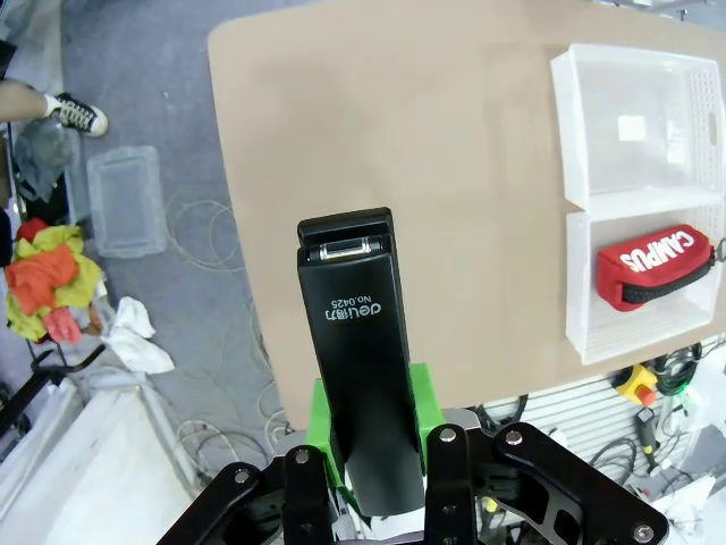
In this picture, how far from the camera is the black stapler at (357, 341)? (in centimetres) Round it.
Roughly 12 centimetres from the viewpoint.
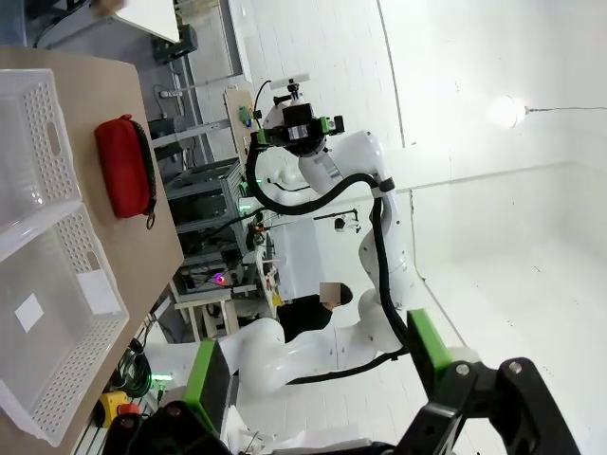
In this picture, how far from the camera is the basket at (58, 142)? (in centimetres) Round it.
Roughly 42 centimetres from the viewpoint.
